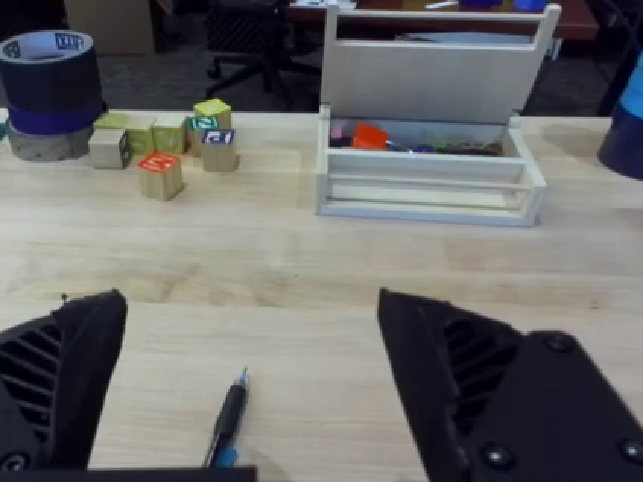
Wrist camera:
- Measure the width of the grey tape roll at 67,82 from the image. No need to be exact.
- 9 cm
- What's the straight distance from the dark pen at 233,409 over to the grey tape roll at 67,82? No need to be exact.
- 36 cm
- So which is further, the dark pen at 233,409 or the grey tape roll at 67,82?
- the grey tape roll
